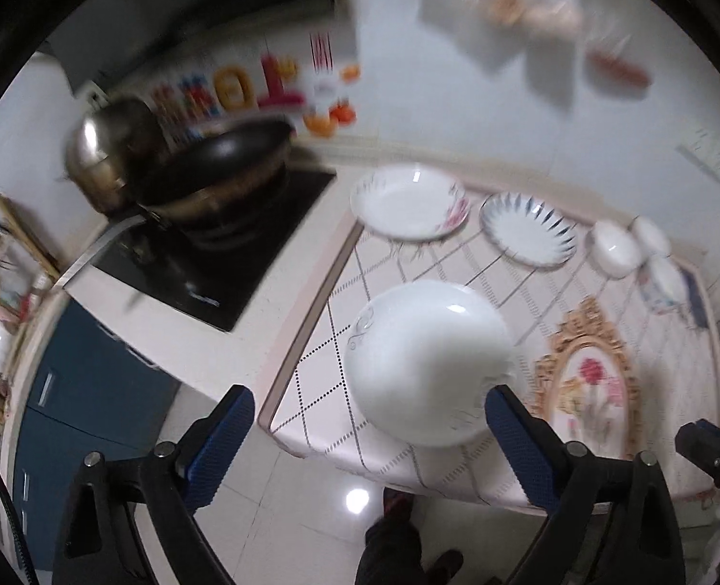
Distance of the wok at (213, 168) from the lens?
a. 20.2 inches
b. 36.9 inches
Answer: a
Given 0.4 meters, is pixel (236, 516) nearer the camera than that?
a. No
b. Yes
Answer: a
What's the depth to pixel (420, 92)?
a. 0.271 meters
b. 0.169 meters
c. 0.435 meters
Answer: c
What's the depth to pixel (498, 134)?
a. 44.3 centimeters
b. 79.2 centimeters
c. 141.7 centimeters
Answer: a
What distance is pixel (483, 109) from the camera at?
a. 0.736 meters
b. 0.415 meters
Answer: b
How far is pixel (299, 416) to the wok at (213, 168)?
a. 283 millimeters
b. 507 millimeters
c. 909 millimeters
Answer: b
